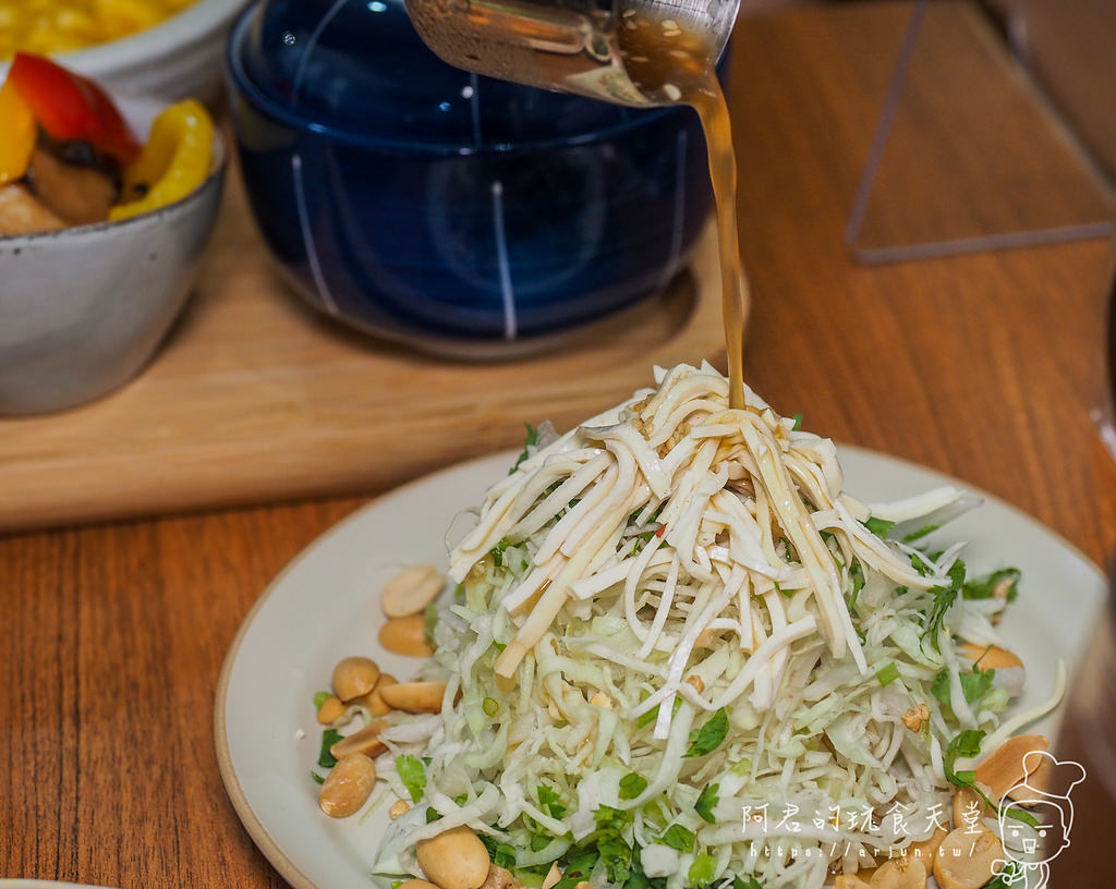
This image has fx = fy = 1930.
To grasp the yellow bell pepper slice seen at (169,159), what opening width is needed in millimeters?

That'd be about 20 mm.

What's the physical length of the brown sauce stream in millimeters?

Around 86 mm, longest side.

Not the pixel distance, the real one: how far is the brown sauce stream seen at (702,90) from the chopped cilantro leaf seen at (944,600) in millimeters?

My estimate is 129 mm.

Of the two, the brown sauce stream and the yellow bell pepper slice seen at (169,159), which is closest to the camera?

The brown sauce stream.

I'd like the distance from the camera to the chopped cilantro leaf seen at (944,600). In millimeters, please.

446 mm from the camera.

